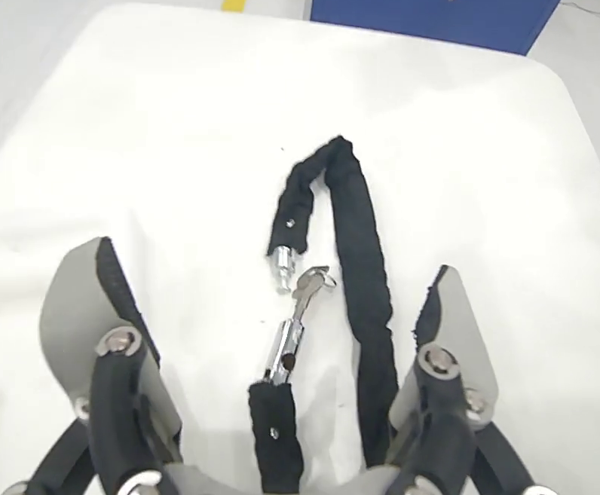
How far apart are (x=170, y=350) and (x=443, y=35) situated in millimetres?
1106

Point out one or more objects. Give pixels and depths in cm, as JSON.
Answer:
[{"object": "chrome pin", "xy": [282, 265], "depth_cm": 27.8}, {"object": "chrome barrel", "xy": [286, 349], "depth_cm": 24.4}]

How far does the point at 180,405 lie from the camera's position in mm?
224

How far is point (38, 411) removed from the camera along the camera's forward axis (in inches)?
7.39

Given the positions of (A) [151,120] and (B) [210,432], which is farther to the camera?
(A) [151,120]

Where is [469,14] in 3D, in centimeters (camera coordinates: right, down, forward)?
(43.9, -60.4, 94.4)

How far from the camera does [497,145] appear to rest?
1.266 ft

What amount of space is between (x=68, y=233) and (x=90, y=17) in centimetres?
171.6

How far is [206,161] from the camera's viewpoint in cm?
33.4

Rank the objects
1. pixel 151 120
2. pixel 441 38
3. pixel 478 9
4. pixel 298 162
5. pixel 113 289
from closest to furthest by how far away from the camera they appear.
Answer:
pixel 113 289 → pixel 298 162 → pixel 151 120 → pixel 478 9 → pixel 441 38

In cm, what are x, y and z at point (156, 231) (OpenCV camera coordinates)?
(-11.7, -1.3, 28.9)

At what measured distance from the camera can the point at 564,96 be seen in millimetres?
444

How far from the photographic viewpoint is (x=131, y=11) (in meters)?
0.453

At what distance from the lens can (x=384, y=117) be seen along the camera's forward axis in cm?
39.1

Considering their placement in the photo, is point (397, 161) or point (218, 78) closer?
point (397, 161)

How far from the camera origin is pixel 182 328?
0.822ft

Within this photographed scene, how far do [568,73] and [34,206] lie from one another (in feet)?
6.866

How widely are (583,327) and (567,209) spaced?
0.124m
